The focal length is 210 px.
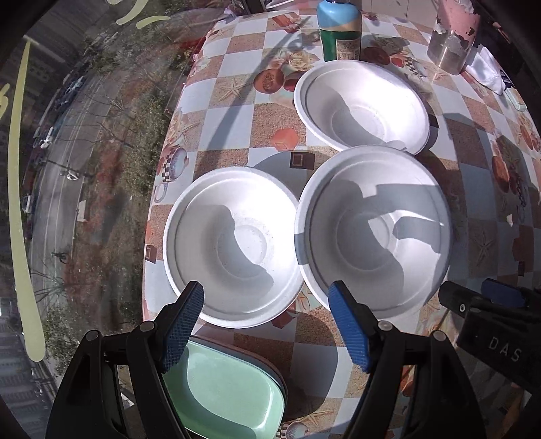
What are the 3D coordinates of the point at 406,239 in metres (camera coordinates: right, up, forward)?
(0.123, -0.008, 0.155)

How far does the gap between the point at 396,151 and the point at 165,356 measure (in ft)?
0.60

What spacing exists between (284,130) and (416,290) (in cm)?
19.8

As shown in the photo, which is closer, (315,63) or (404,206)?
(404,206)

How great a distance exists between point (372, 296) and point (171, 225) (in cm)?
18.6

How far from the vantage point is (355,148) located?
0.13 m

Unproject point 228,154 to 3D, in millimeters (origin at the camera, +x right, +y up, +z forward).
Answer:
(-42, 82, 215)

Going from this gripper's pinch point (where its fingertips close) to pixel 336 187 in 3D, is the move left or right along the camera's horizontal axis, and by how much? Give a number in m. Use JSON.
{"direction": "right", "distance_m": 0.053}

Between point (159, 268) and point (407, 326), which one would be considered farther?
point (159, 268)

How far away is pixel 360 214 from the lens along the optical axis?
17.2 centimetres

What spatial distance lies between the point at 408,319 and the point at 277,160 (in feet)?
0.67

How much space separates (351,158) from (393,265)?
3.87 inches

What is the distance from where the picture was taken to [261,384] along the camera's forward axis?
15.8cm

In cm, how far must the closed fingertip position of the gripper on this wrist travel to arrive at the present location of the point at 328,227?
7.1

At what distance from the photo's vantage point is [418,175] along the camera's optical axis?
0.13 metres

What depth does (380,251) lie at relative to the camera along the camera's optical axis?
0.542 ft

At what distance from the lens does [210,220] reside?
0.653ft

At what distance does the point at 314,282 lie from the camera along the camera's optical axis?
5.52 inches

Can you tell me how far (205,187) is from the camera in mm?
179

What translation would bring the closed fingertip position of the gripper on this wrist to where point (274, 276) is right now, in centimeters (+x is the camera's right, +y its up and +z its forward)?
(0.7, -0.6, 5.2)

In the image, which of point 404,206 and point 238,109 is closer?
point 404,206

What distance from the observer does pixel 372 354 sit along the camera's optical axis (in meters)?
0.06

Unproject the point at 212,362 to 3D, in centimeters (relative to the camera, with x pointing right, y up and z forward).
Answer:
(-5.5, -13.3, 17.6)

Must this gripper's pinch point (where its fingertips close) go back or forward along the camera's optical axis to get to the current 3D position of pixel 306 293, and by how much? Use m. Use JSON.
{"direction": "forward", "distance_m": 0.049}

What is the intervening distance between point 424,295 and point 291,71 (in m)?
0.29
